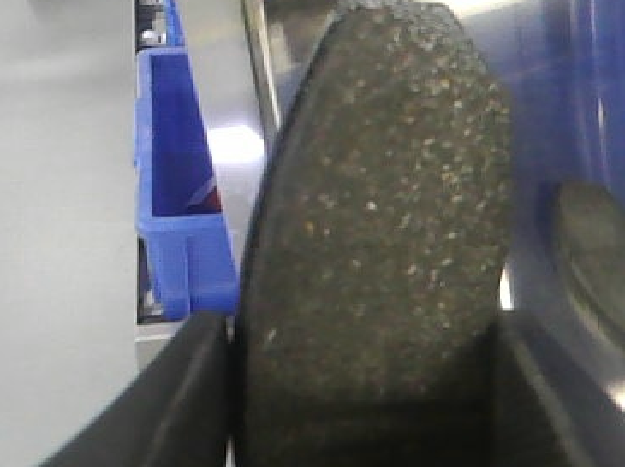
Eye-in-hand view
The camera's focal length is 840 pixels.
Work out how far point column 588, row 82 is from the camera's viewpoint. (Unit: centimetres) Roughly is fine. 51cm
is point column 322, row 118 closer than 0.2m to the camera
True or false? True
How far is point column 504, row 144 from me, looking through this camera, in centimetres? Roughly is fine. 11cm
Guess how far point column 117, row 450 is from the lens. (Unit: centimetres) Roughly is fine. 8cm
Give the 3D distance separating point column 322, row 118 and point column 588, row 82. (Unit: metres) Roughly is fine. 0.45m
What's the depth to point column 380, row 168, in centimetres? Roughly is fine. 11cm
